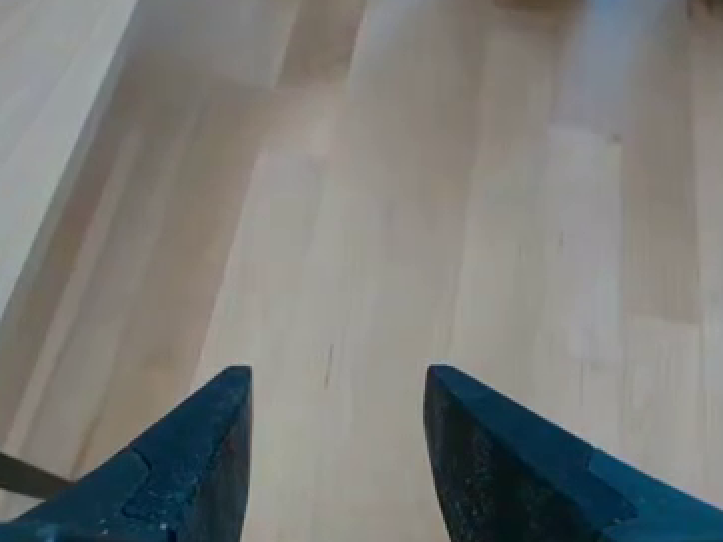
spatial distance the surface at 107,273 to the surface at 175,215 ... 0.057 m
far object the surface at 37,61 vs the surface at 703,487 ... the surface at 703,487
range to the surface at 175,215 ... 0.403 m
